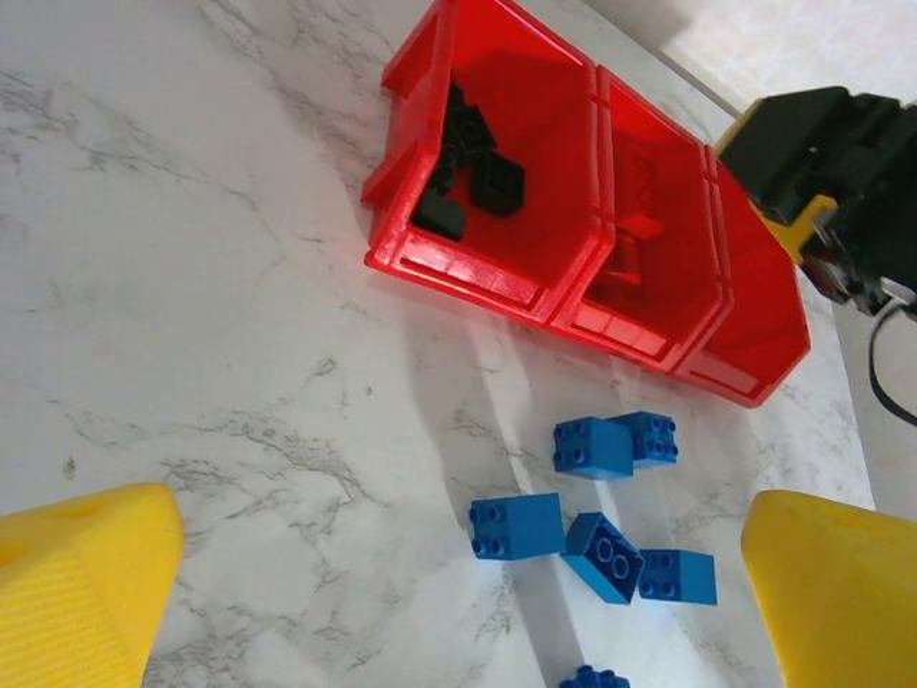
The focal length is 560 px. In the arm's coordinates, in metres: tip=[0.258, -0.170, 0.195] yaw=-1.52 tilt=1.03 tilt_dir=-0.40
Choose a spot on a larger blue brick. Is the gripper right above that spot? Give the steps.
Larger blue brick: pixel (599, 552)
Spot straight below the gripper: (205, 534)
Error right in the picture: about 0.226 m
Error up in the picture: about -0.003 m
Picture right, in the arm's axes = (cos(yaw), sin(yaw)) = (cos(-1.52), sin(-1.52)) = (0.051, -0.999)
Picture up, in the arm's axes = (-sin(yaw), cos(yaw)) = (0.999, 0.051)
Move = error right * picture right + error up * picture up = 0.226 * (0.051, -0.999) + (-0.003) * (0.999, 0.051) = (0.009, -0.226) m
New position = tip + move = (0.258, -0.170) + (0.009, -0.226) = (0.267, -0.396) m
Length of the move = sqrt(0.009^2 + (-0.226)^2) = 0.226 m
Lined up (within 0.02 m)? 0.226 >= 0.02, so no
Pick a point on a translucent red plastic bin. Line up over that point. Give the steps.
Translucent red plastic bin: pixel (661, 211)
Spot straight below the gripper: (205, 534)
Error right in the picture: about 0.263 m
Error up in the picture: about 0.231 m
Picture right, in the arm's axes = (cos(yaw), sin(yaw)) = (cos(-1.52), sin(-1.52)) = (0.051, -0.999)
Picture up, in the arm's axes = (-sin(yaw), cos(yaw)) = (0.999, 0.051)
Move = error right * picture right + error up * picture up = 0.263 * (0.051, -0.999) + 0.231 * (0.999, 0.051) = (0.244, -0.251) m
New position = tip + move = (0.258, -0.170) + (0.244, -0.251) = (0.502, -0.421) m
Length of the move = sqrt(0.244^2 + (-0.251)^2) = 0.350 m
Lined up before moving (within 0.02 m)? 0.350 >= 0.02, so no
